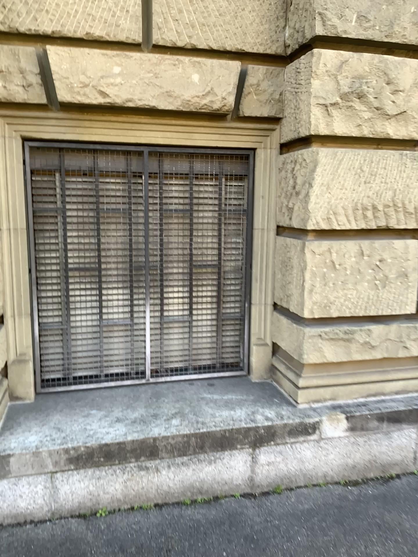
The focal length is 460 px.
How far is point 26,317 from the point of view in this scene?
2.76 meters

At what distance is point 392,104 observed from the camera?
2607mm

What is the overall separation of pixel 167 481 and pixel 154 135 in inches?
77.2

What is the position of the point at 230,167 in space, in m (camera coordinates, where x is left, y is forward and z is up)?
(-0.15, 3.06, 0.69)

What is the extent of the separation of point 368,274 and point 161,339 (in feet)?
4.62

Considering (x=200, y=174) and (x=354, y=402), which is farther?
(x=200, y=174)

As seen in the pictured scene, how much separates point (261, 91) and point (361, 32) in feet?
2.05

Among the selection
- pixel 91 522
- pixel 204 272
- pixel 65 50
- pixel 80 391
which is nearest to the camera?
pixel 91 522

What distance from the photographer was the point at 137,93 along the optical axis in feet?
8.41

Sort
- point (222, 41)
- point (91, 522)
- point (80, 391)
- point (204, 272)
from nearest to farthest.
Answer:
point (91, 522) → point (222, 41) → point (80, 391) → point (204, 272)

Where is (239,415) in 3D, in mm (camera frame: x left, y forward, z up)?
(-178, 2631, -812)

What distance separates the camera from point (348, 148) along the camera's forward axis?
2584 mm

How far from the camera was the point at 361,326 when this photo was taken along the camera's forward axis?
9.06 ft

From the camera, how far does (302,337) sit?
106 inches

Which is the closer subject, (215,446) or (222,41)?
(215,446)

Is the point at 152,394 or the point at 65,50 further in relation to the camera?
the point at 152,394

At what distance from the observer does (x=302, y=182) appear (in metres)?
2.77

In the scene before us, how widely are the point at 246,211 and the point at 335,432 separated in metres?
1.50

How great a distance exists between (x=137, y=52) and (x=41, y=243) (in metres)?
1.25

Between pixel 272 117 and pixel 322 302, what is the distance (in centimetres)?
116

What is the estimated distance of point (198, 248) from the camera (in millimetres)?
3131

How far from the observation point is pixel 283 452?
8.69ft

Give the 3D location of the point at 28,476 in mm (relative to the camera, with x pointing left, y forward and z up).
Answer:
(896, 2314, -1018)
